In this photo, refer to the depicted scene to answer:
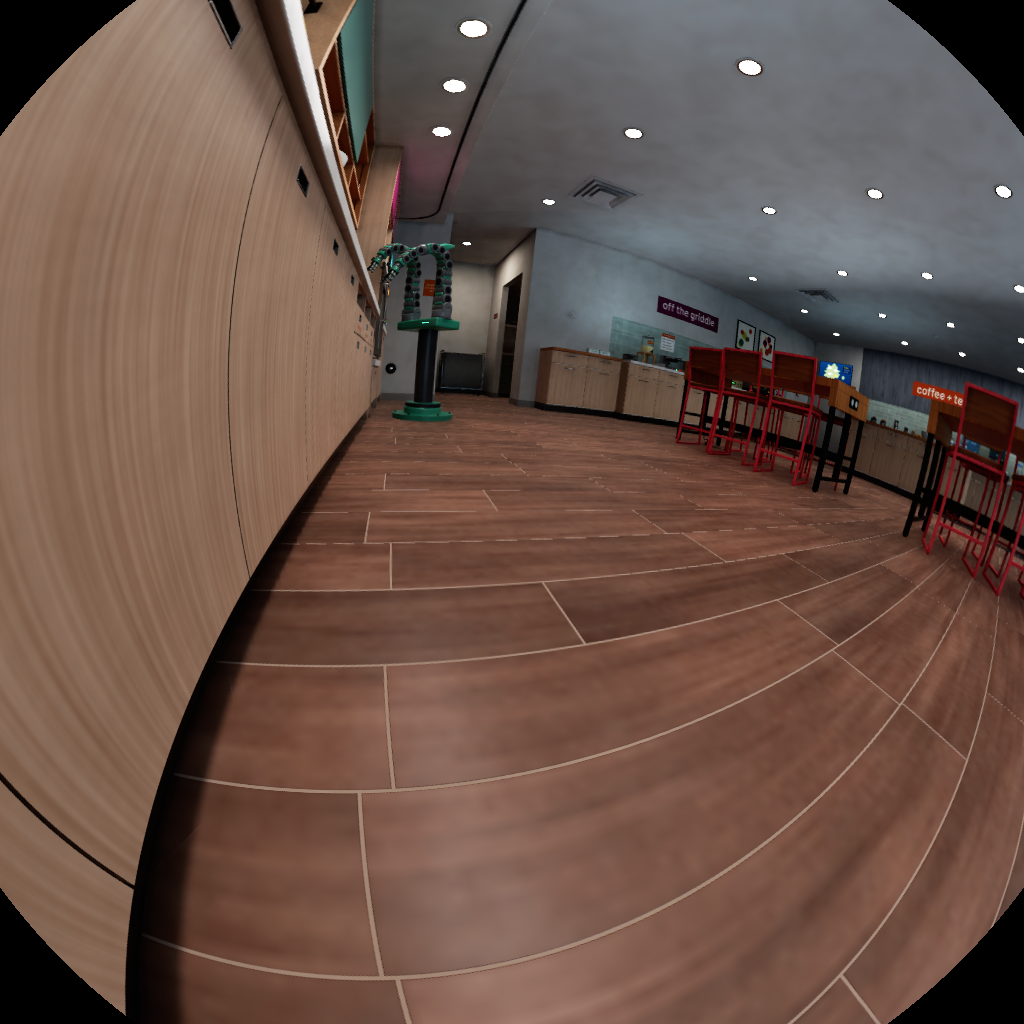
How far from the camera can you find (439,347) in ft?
23.233

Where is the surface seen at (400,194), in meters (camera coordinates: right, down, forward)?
(-1.275, -3.630, 3.188)

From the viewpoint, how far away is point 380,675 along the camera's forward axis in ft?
1.633

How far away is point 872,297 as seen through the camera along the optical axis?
3162 mm

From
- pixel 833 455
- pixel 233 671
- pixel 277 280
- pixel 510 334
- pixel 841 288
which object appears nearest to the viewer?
pixel 233 671

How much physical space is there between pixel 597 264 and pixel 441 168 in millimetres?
3086

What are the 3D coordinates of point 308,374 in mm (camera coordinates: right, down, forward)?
(-513, -346, 828)

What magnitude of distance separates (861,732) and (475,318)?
805.1 cm

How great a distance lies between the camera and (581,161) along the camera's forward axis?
2.579 metres

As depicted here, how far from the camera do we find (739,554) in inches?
41.08

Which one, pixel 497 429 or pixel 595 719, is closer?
pixel 595 719

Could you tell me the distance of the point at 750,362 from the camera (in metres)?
2.643

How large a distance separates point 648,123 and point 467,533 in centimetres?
343.6

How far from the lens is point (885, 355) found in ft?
16.199

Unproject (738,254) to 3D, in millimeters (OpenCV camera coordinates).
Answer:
(3183, -3619, 3858)

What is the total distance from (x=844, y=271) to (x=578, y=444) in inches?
186.22

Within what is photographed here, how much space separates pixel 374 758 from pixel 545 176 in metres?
4.716

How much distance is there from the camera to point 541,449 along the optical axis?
228.5 cm

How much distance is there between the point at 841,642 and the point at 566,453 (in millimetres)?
1816

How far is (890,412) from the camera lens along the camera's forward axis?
16.690 feet

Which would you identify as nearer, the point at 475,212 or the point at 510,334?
the point at 475,212

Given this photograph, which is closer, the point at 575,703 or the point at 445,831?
the point at 445,831

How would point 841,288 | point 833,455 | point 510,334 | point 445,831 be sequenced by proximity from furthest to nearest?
1. point 510,334
2. point 841,288
3. point 833,455
4. point 445,831
